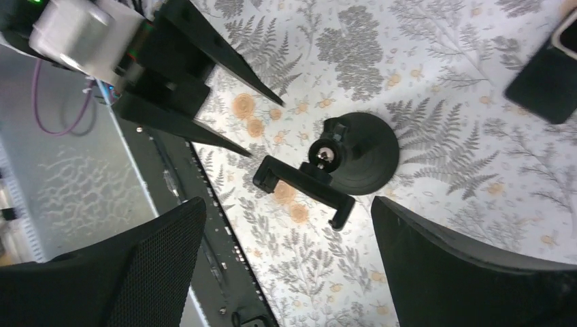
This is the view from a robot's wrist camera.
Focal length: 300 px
The phone within 20 cm of the fingers' ends?
Answer: no
